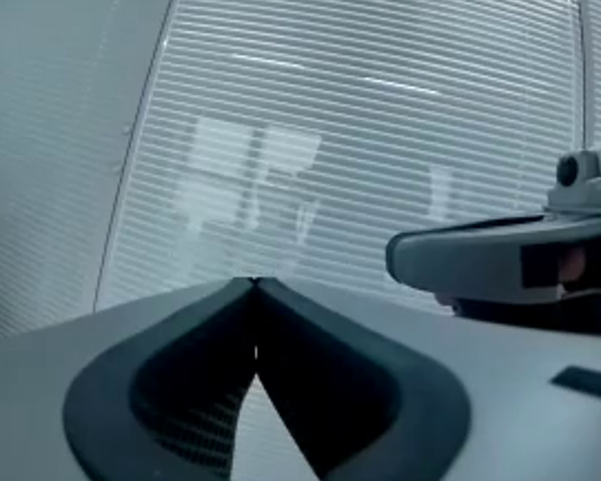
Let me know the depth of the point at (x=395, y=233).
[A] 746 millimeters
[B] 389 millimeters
[A] 746 millimeters
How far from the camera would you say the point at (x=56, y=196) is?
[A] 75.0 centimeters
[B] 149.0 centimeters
[A] 75.0 centimeters
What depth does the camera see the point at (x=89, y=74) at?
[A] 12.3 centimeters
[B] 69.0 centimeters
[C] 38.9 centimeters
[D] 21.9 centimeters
[B] 69.0 centimeters
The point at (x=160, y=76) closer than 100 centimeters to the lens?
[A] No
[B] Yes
[B] Yes
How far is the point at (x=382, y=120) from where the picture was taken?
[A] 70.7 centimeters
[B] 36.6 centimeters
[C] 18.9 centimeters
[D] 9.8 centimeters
[A] 70.7 centimeters
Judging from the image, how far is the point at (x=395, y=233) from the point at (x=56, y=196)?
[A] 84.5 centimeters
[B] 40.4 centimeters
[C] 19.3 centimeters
[A] 84.5 centimeters
